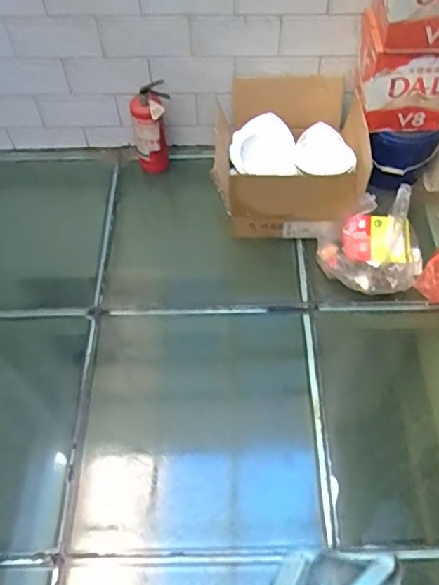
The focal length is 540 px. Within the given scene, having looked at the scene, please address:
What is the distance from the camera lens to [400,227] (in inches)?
62.92

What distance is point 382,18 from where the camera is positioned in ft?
4.87

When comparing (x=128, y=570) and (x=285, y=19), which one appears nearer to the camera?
(x=128, y=570)

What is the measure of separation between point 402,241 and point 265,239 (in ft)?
1.48

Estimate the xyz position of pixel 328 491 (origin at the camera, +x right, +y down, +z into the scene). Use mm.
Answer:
(283, 516, 1405)

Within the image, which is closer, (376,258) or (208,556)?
(208,556)

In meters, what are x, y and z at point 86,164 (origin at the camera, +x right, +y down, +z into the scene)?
(-0.527, -0.507, 2.118)

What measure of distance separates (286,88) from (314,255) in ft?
1.98

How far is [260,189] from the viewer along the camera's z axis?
1658 mm

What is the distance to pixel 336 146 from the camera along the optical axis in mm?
1763

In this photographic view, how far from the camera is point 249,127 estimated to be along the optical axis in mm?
1848

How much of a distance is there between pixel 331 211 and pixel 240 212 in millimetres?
297

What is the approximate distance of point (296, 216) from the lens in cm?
174.6

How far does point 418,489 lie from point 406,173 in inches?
40.68

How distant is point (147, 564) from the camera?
1.34 metres

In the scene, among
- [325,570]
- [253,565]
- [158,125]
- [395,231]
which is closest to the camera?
[325,570]

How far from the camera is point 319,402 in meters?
1.52

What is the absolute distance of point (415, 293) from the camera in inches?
66.11

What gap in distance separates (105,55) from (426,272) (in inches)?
48.72

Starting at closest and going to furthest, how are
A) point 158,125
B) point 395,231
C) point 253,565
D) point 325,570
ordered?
point 325,570 → point 253,565 → point 395,231 → point 158,125

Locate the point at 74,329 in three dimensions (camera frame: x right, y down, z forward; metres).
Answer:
(-0.466, 0.116, 1.755)

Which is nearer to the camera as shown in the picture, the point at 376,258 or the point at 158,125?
the point at 376,258

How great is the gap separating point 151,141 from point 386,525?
4.543ft
